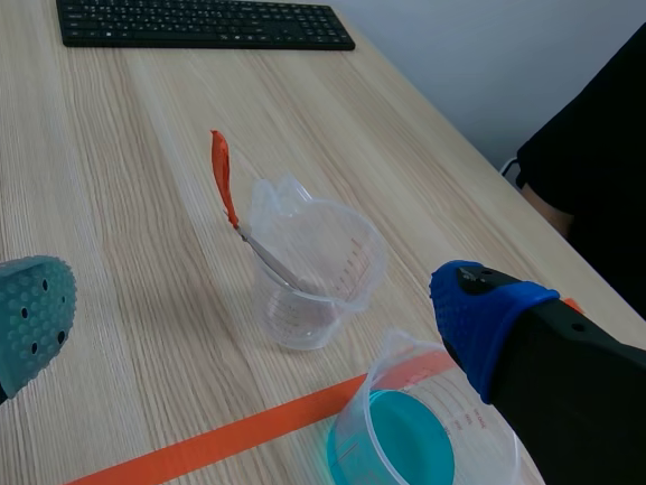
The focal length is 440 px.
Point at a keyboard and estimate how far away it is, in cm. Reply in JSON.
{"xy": [92, 22], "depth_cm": 56.2}
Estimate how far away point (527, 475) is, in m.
0.320
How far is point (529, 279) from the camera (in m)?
0.449
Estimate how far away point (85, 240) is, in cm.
37.2
